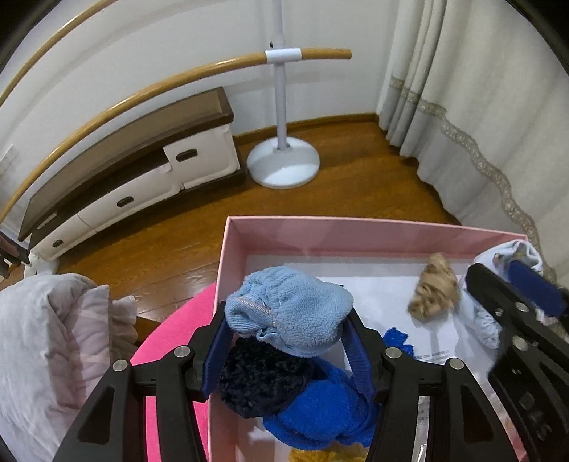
How far is pixel <429, 185> from where the picture was taken?
Answer:
Approximately 119.1 cm
what is distance of pixel <289, 201> to the camera
Answer:
Approximately 117.3 cm
How far do you reckon pixel <210, 156> is from pixel <312, 304>?
Answer:
Approximately 110.5 cm
Is it the case that pixel <275, 127> lies farther from the camera than pixel <312, 304>? True or false?
Answer:
True
how far is pixel <275, 127> from pixel <429, 185> in real life
Answer:
Approximately 101.7 cm
